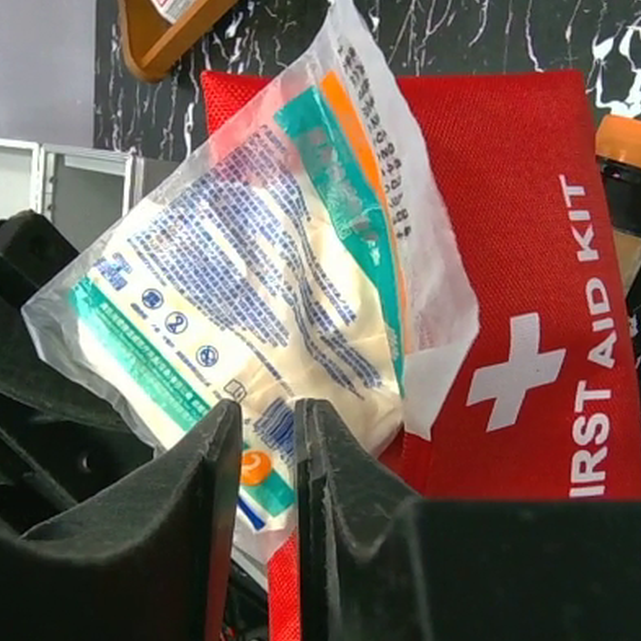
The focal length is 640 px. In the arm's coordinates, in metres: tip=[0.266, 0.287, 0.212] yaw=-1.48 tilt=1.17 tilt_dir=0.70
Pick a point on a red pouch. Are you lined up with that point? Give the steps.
Red pouch: pixel (537, 423)
Spot straight below the gripper: (638, 372)
Error right in the image ~ 0.015 m (measured in the arm's xy plane; from this camera angle, the point appears left of the landing spot)
Error up in the image ~ -0.010 m
Image right, in the arm's axes = (cos(yaw), sin(yaw)) = (cos(-1.48), sin(-1.48)) = (0.091, -0.996)
Image up, in the arm's axes = (-sin(yaw), cos(yaw)) = (0.996, 0.091)
Move = error right * image right + error up * image up = 0.015 * (0.091, -0.996) + (-0.010) * (0.996, 0.091) = (-0.009, -0.016) m
Goal = tip + move = (0.266, 0.287) + (-0.009, -0.016) = (0.257, 0.271) m
Distance to move = sqrt((-0.009)**2 + (-0.016)**2) = 0.018 m
Lined up (within 0.02 m)? 0.018 < 0.02, so yes
